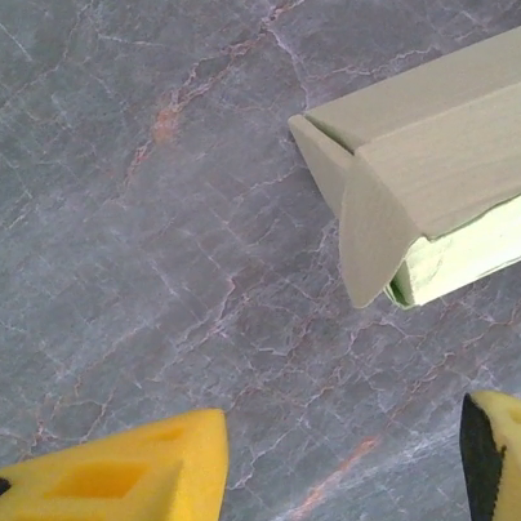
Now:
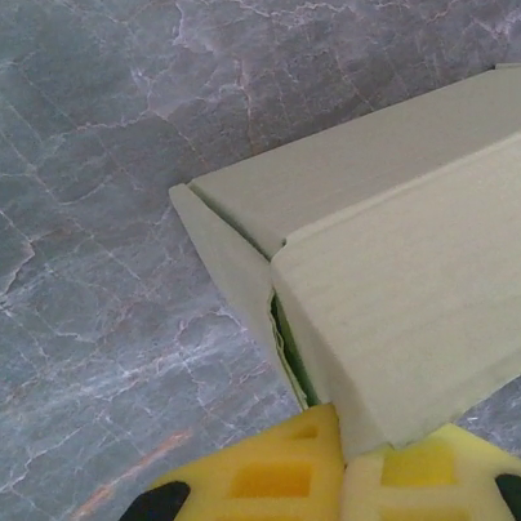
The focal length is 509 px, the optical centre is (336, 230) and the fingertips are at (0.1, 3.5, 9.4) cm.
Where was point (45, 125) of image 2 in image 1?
[229, 191]
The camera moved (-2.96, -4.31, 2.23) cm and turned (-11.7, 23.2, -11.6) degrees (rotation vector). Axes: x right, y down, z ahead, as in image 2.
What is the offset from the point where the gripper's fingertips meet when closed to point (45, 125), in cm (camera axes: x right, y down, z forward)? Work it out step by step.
In image 1: (229, 191)
Lens distortion: small
Corrected for the turn = (229, 191) rotated by (11.7, -23.2, 11.6) degrees = (-7, 13)
Disparity in y = 13 - 125 = -112 px
Pixels from centre = 13 - 230 = -217 px
Depth = (focal length * move down - pixels from centre * move ahead) / disparity = (509 * (-4.31) - (-217) * 2.23) / (-112) = (-2193.79 - (-483.91)) / (-112) = -1709.88 / (-112) = 15.3 cm
Right of the camera = (x - centre x) * depth / focal length = (45 - 336) * 15.3 / 509 = -8.7 cm
Down from the camera = (y - centre y) * depth / focal length = (125 - 230) * 15.3 / 509 = -3.2 cm
From the fingertips = (right, down, depth) - fingertips = (-8.7, -3.2, 15.3) - (0.1, 3.5, 9.4) = (-8.8, -6.7, 5.9) cm
Between the fingers? no
